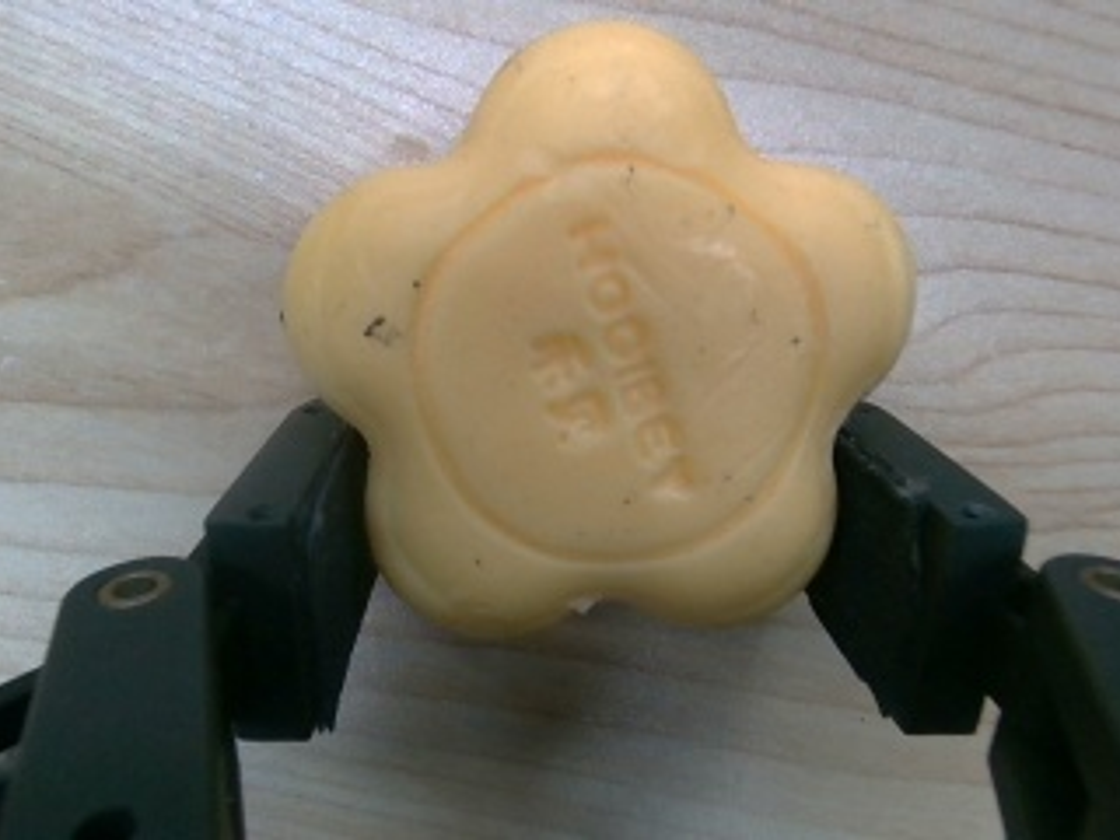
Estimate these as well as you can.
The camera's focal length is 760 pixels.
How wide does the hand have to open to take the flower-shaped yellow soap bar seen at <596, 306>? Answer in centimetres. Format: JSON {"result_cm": 5.5}
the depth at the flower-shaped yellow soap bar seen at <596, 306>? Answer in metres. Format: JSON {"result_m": 0.062}
